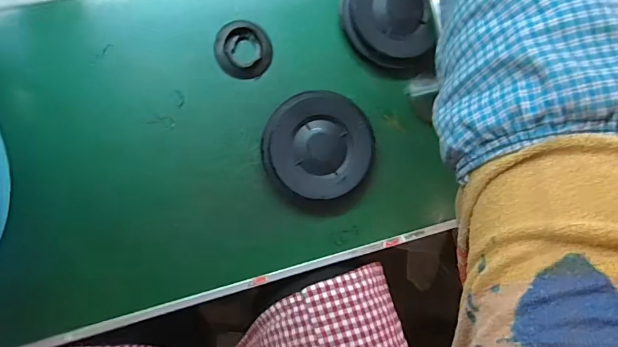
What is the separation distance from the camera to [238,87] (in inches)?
17.88

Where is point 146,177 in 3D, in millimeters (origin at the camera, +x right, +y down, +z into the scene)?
(-172, 4, 449)

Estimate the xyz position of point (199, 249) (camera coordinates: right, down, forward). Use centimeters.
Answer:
(-11.8, 8.2, 45.5)

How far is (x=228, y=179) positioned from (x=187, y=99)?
9.6 cm

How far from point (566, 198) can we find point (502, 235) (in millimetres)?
34

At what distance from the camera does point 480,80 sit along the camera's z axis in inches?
9.70

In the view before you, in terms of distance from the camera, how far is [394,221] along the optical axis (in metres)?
0.491

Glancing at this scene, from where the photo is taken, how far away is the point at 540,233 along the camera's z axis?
0.645 ft

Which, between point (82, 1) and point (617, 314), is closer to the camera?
point (617, 314)

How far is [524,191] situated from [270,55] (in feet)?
1.059

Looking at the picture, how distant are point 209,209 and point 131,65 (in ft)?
0.558

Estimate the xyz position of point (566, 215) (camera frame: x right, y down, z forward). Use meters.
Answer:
(0.119, 0.020, 0.196)

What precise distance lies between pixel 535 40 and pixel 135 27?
0.378 meters

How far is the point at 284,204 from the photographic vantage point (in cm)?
45.7

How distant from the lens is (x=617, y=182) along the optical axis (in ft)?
0.645

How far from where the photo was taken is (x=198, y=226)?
45.5cm

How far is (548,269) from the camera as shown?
19.4 centimetres

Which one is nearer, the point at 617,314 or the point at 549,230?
the point at 617,314

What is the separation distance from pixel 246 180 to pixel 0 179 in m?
0.230

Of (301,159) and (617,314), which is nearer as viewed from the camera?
(617,314)

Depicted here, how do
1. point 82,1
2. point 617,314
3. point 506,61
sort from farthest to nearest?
point 82,1 → point 506,61 → point 617,314

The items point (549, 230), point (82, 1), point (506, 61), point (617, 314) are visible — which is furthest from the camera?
point (82, 1)

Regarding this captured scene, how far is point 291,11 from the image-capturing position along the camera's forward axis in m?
0.465
